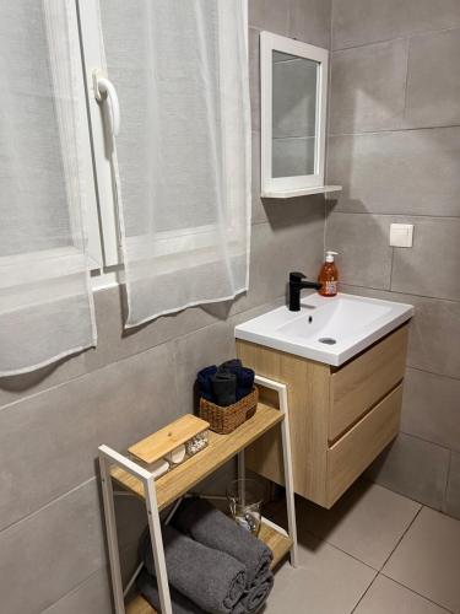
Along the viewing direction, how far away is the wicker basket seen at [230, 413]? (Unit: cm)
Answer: The wicker basket seen at [230, 413] sits about 199.6 cm away.
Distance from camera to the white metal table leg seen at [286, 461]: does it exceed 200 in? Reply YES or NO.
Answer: NO
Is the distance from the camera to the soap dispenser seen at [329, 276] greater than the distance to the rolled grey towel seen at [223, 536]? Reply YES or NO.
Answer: YES
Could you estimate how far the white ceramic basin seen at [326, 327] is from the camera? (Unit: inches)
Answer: 96.5 in from the camera.
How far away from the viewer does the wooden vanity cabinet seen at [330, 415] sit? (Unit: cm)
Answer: About 205.2 cm.
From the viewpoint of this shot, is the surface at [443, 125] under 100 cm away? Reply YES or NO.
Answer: NO
